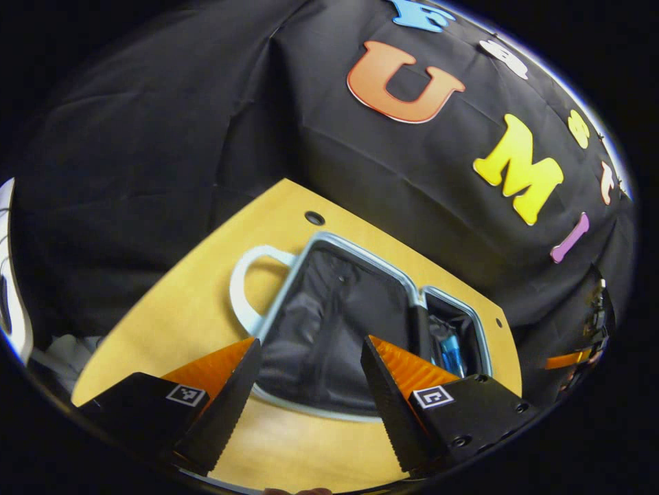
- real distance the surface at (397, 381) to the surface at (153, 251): 79.5 cm
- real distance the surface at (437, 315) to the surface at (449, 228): 34.1 cm
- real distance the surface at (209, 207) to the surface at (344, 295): 57.6 cm
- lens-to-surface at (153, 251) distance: 56.8 cm
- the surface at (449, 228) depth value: 63.1 cm
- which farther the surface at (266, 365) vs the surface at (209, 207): the surface at (209, 207)
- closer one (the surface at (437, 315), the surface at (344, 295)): the surface at (344, 295)
